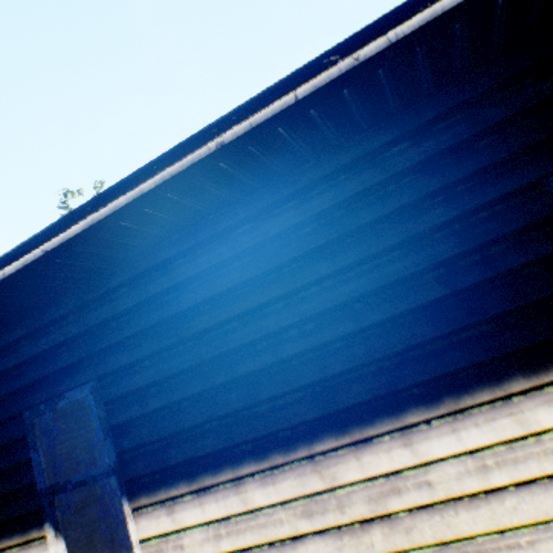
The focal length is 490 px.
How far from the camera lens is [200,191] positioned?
3.78 metres

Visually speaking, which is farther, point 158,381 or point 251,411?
point 158,381

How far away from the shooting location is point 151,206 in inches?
145

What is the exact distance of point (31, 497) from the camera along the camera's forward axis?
480 centimetres

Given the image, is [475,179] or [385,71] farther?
[475,179]

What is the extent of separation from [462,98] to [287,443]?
288cm

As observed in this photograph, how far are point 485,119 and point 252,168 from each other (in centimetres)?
167

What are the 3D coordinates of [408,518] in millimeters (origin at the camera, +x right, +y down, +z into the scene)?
(840, 1587, 3693)

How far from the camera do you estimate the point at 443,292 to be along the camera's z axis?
3679 millimetres

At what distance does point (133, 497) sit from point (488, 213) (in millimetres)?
3684

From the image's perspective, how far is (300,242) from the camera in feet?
13.2

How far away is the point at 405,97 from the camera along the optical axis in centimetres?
365

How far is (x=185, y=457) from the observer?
4264 millimetres

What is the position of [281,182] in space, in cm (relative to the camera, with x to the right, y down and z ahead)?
(3, -81, 411)

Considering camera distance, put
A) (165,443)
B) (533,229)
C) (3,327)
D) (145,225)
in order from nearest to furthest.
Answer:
(533,229), (145,225), (165,443), (3,327)

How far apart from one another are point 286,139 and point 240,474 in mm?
2638

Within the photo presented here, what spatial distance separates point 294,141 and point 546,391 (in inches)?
89.5

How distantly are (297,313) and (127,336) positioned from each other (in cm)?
166

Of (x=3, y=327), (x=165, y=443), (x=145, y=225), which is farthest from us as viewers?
(x=3, y=327)

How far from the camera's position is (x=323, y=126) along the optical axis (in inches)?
140

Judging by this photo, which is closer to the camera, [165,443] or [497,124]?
[497,124]

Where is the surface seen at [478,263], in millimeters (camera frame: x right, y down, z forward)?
(1343, -118, 3616)

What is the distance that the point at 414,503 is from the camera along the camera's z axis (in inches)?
145
